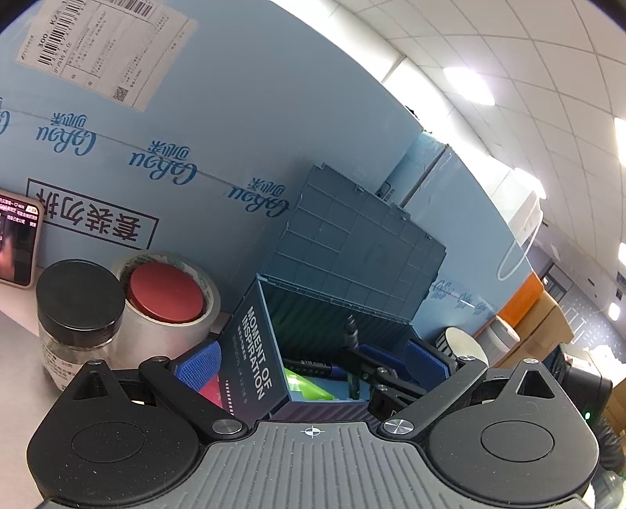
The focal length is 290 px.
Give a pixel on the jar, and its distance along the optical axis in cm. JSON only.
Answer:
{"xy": [78, 313], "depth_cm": 11.5}

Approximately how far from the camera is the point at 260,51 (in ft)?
0.523

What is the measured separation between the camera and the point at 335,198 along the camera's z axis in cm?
23.0

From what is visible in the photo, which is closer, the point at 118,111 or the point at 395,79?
the point at 118,111

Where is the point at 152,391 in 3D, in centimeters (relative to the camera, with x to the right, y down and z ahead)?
(-5.2, 3.9, 7.8)

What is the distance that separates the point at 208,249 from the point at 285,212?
78 mm

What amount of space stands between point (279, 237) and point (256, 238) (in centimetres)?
5.1

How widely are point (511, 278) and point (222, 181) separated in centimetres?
53.6

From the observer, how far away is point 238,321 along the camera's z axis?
9.23 inches

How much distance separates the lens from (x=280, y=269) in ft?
0.760

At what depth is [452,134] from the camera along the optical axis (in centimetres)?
401.9

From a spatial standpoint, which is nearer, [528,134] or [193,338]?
[193,338]

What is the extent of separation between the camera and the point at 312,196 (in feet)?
0.720

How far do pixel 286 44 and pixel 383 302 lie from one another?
25.7 centimetres

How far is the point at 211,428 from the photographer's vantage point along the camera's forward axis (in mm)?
60

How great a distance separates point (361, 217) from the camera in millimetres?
250

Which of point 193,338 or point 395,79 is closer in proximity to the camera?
point 193,338

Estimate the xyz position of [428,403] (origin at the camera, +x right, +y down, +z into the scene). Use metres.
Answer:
(0.032, 0.037, 0.070)
